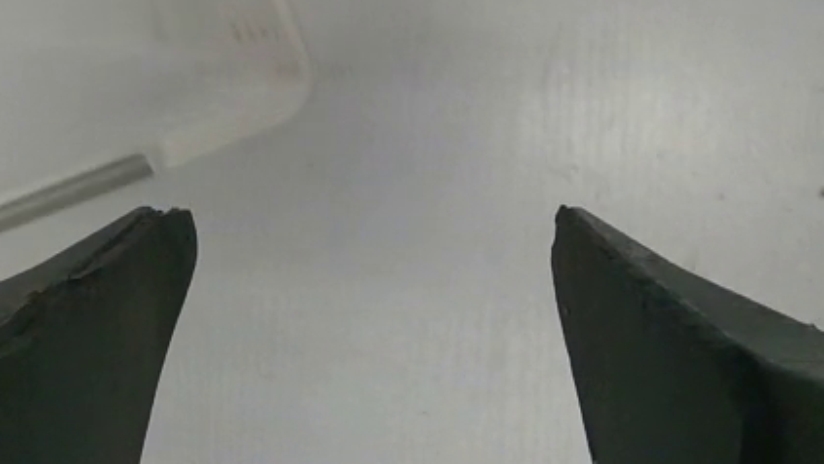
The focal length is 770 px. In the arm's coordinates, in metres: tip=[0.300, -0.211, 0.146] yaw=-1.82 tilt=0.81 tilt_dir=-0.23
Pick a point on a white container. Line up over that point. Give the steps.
White container: pixel (12, 6)
Going straight down, the gripper lands at: (375, 157)
Gap right in the picture ≈ -0.132 m
Gap up in the picture ≈ 0.054 m
Picture right, in the arm's axes = (cos(yaw), sin(yaw)) = (cos(-1.82), sin(-1.82)) = (-0.247, -0.969)
Picture up, in the arm's axes = (-sin(yaw), cos(yaw)) = (0.969, -0.247)
Move = gap right × picture right + gap up × picture up = -0.132 × (-0.247, -0.969) + 0.054 × (0.969, -0.247) = (0.085, 0.115) m
New position = tip + move = (0.300, -0.211) + (0.085, 0.115) = (0.385, -0.096) m
Length of the move = √(0.085² + 0.115²) = 0.143 m
Lined up already (within 0.02 m)? 0.143 ≥ 0.02, so no
